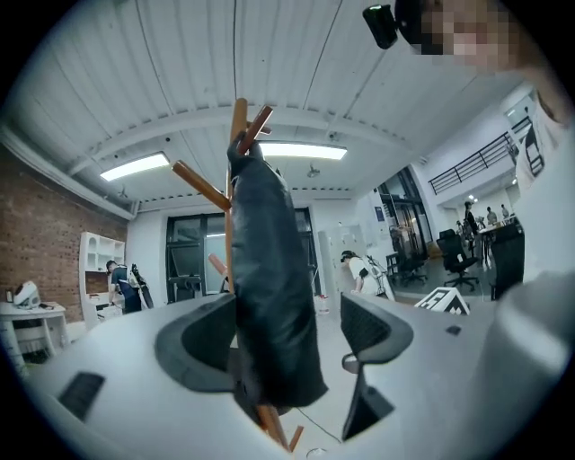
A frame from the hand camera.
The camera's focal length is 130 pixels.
* **the surface at x=361, y=233 range from camera:** 2.69m
* **Euclidean distance the surface at x=351, y=221 to the surface at x=287, y=121:** 2.65m
* **range to the surface at x=176, y=190:** 2.04m
* **the surface at x=177, y=271 z-depth:** 2.30m
* **the surface at x=351, y=221 z distance from camera:** 3.08m
* **the surface at x=187, y=192 camera range:** 2.21m
* **depth to the surface at x=409, y=236:** 3.76m
* **estimated depth of the surface at x=287, y=121:** 1.12m
